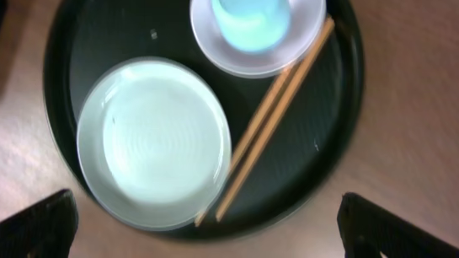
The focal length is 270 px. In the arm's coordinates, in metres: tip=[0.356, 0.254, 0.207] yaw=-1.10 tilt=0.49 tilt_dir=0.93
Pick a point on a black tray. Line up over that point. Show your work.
Black tray: pixel (123, 18)
Where the gripper would land: (249, 139)
Error right in the picture: about -0.154 m
Error up in the picture: about 0.146 m
Picture right, in the arm's axes = (cos(yaw), sin(yaw)) = (cos(-1.10), sin(-1.10)) = (0.454, -0.891)
Picture up, in the arm's axes = (-sin(yaw), cos(yaw)) = (0.891, 0.454)
Move = error right * picture right + error up * picture up = -0.154 * (0.454, -0.891) + 0.146 * (0.891, 0.454) = (0.060, 0.203) m
New position = tip + move = (0.356, 0.254) + (0.060, 0.203) = (0.416, 0.457) m
Distance to move = sqrt(0.060^2 + 0.203^2) = 0.212 m
Already lined up (within 0.02 m)? 0.212 >= 0.02, so no
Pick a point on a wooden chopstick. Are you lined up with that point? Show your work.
Wooden chopstick: pixel (295, 82)
Where the gripper would land: (249, 139)
Error right in the picture: about 0.047 m
Error up in the picture: about 0.062 m
Picture right, in the arm's axes = (cos(yaw), sin(yaw)) = (cos(-1.10), sin(-1.10)) = (0.454, -0.891)
Picture up, in the arm's axes = (-sin(yaw), cos(yaw)) = (0.891, 0.454)
Move = error right * picture right + error up * picture up = 0.047 * (0.454, -0.891) + 0.062 * (0.891, 0.454) = (0.077, -0.014) m
New position = tip + move = (0.356, 0.254) + (0.077, -0.014) = (0.433, 0.240) m
Distance to move = sqrt(0.077^2 + (-0.014)^2) = 0.078 m
Lined up (within 0.02 m)? 0.078 >= 0.02, so no
